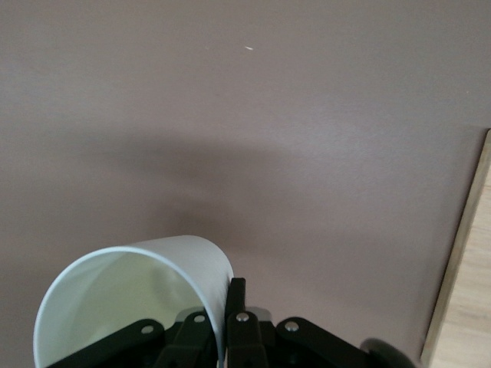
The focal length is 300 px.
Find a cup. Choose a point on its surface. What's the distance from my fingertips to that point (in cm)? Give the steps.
Where the fingertips would meet: pixel (227, 293), depth ≈ 16.4 cm
Cup: pixel (116, 287), depth ≈ 18.3 cm
Forward = object depth - fingertip depth = 18.3 - 16.4 = 1.9 cm
Right of the fingertips ≈ -7.0 cm
Down from the fingertips ≈ 0.3 cm
Distance = √(forward² + right² + down²) = √(1.9² + (-7.0)² + 0.3²) = 7.3 cm
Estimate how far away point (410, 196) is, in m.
0.279
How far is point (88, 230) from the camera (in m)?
0.306
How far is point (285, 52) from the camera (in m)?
0.272
